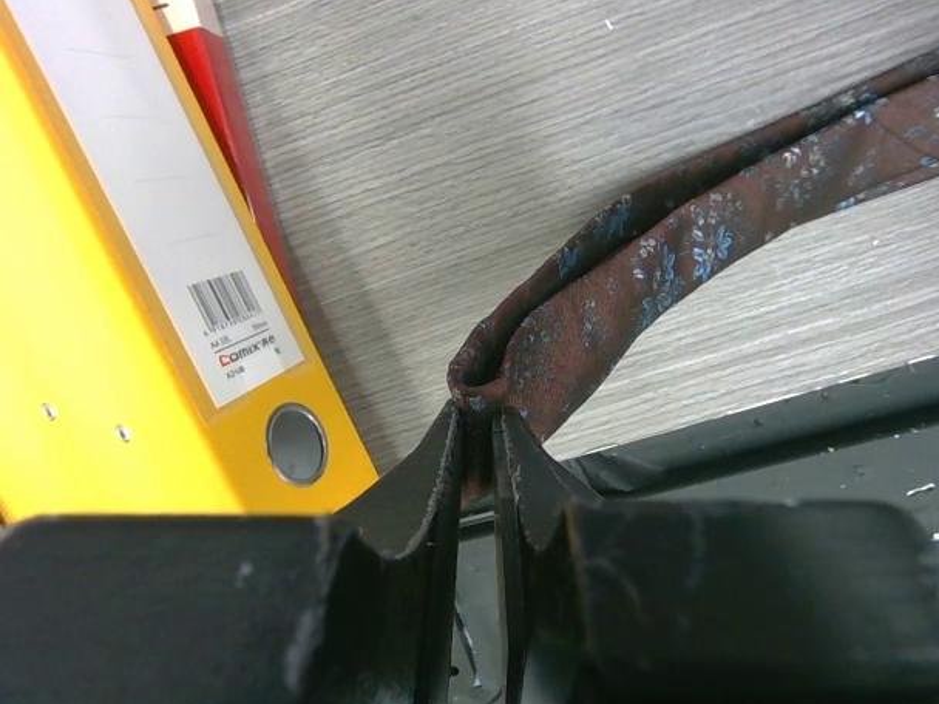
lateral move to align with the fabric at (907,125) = Right by 16 cm
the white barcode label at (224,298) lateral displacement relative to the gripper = Left by 9 cm
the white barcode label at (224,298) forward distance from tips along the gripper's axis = 6 cm
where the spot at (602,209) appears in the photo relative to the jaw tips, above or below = Above
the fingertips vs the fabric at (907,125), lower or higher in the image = Lower
